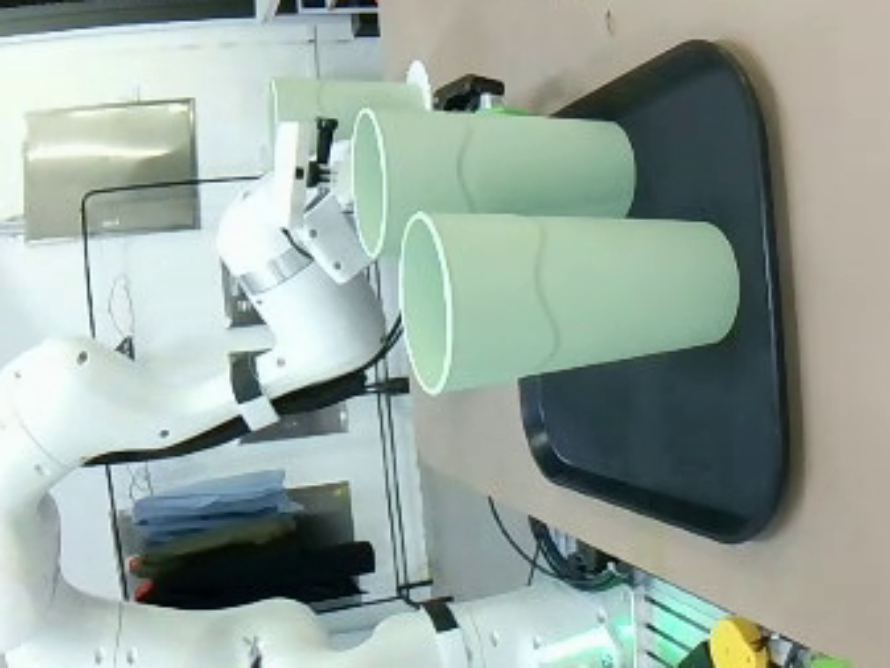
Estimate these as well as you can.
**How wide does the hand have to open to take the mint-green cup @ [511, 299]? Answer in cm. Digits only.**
7.2

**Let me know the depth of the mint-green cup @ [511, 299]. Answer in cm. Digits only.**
42.5

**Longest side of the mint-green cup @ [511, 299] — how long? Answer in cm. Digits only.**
17.2

